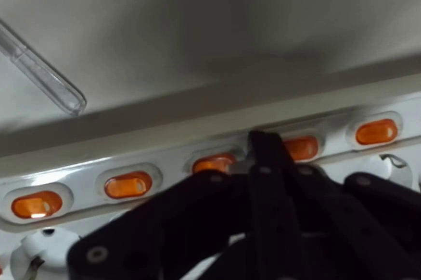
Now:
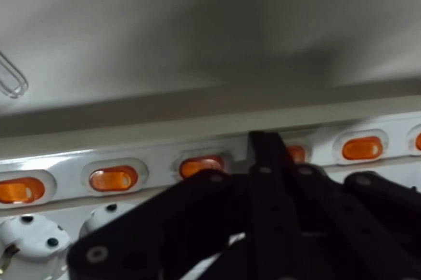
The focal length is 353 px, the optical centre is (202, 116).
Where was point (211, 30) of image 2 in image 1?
[257, 32]
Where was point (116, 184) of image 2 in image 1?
moved
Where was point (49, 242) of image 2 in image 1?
hidden
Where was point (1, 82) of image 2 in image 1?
[61, 100]
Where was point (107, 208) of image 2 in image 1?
hidden
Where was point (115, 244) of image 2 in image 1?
on the gripper
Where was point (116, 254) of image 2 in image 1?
on the gripper
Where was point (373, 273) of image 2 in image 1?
on the gripper
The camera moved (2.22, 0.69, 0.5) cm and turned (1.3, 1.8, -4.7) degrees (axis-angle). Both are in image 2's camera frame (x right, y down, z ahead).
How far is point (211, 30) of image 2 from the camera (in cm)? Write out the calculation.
Same point in image 1: (257, 32)
Lens distortion: small
Without the rotation = (257, 32) rotated by (-1.3, -1.8, 4.7) degrees = (252, 45)
Disparity in x = 252 − 211 = 41 px
Pixels from centre = 252 − 202 = 50 px
Depth = (focal length × move right − pixels from centre × move ahead) / disparity = (353 × 2.22 − 50 × 0.5) / 41 = (783.66 − 25) / 41 = 758.66 / 41 = 18.5 cm
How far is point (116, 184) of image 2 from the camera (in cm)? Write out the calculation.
Same point in image 1: it moved, so can't triangulate
Estimated depth ≈ 16.4 cm
